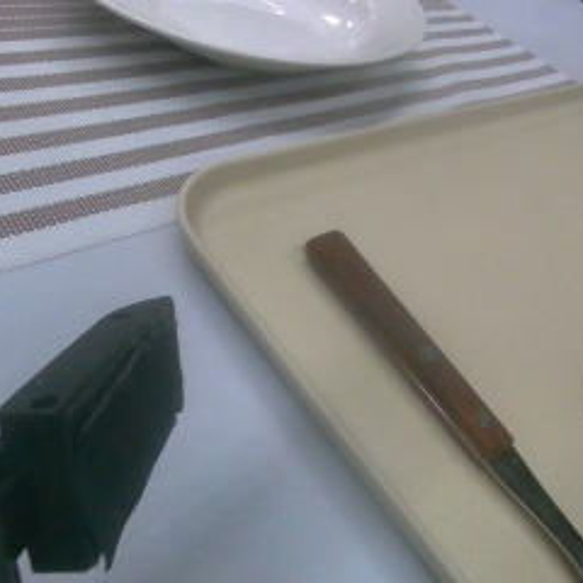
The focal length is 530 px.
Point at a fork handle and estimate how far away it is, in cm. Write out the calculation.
Location: (404, 338)
Endpoints: (316, 235), (499, 453)
Size in pixels = sqrt((499 - 316)^2 + (453 - 235)^2) = 285 px
Actual size ≈ 10.2 cm
Depth = focal length * actual size / size in pixels = 530 * 10.2 / 285 = 19.0 cm
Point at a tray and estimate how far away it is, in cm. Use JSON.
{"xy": [574, 219], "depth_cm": 27.4}
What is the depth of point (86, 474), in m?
0.07
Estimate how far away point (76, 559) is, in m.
0.07
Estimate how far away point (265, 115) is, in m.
0.28
